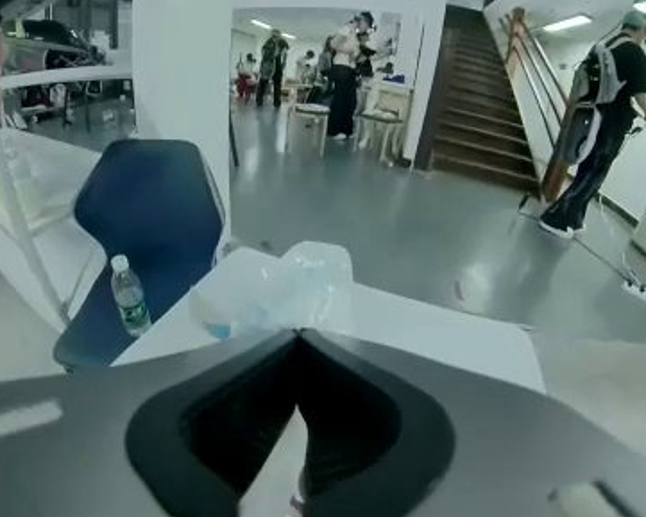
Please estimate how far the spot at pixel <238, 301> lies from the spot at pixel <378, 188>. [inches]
70.3 inches
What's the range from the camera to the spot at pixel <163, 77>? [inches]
24.0 inches
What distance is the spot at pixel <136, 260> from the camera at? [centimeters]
69.4 centimeters
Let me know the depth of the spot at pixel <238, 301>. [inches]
17.6 inches
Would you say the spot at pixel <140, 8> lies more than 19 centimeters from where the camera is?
Yes
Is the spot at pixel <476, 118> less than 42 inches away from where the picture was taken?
No
